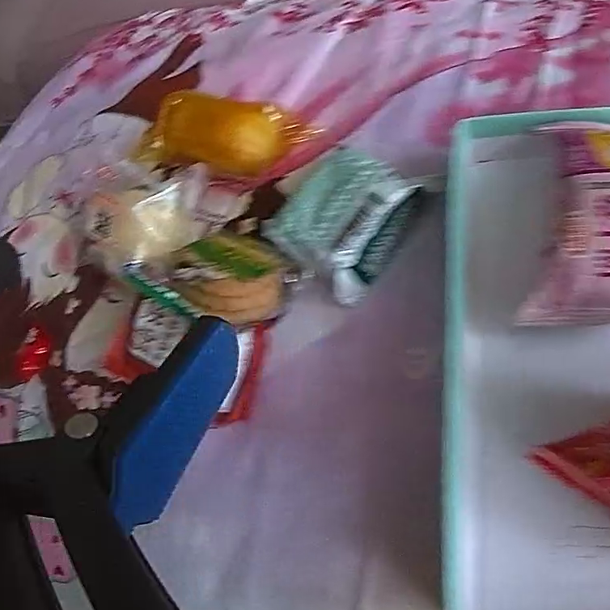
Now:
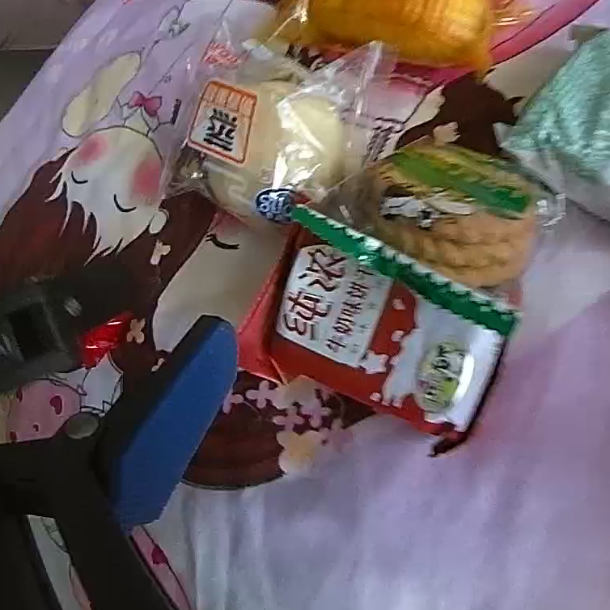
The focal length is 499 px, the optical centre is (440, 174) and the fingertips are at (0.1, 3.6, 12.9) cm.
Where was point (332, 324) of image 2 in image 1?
[157, 345]
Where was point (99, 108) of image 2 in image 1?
[32, 198]
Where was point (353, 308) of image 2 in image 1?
[169, 335]
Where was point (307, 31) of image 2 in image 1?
[162, 153]
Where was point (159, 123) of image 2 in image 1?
[73, 213]
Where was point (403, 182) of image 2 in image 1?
[192, 259]
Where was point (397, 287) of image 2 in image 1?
[192, 323]
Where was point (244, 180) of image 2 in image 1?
[115, 256]
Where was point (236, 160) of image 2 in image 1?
[111, 243]
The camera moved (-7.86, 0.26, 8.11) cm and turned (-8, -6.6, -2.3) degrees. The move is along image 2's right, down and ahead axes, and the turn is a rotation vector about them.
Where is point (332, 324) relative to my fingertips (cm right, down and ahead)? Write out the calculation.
In image 1: (157, 345)
Lens distortion: too large to triangulate
Depth by eye ≈ 13.6 cm
Right of the camera ≈ -3.1 cm
Down from the camera ≈ 4.3 cm
From the fingertips = (right, down, depth) − fingertips = (-3.1, 4.3, 13.6) − (0.1, 3.6, 12.9) = (-3.2, 0.7, 0.7) cm
Between the fingers? maybe
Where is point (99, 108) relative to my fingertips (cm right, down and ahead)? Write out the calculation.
In image 1: (32, 198)
Lens distortion: too large to triangulate
Depth by eye ≈ 24.5 cm
Right of the camera ≈ -20.3 cm
Down from the camera ≈ -3.9 cm
From the fingertips = (right, down, depth) − fingertips = (-20.3, -3.9, 24.5) − (0.1, 3.6, 12.9) = (-20.4, -7.5, 11.6) cm
Between the fingers? no
